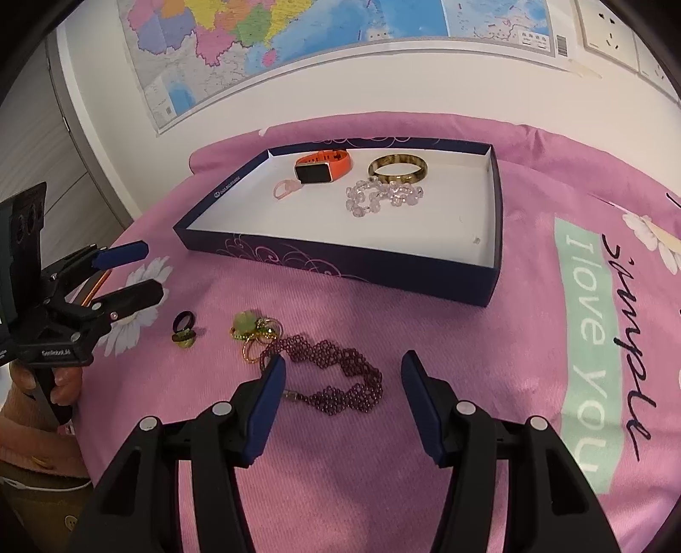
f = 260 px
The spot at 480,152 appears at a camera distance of 21.4 cm.
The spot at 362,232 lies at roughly 19.9 cm from the camera.
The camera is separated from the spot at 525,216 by 17.2 cm.
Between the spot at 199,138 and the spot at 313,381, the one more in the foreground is the spot at 313,381.
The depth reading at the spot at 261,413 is 8.1 cm.
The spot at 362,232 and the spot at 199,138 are 58.5 cm apart.
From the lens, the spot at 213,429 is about 6.3 cm away.
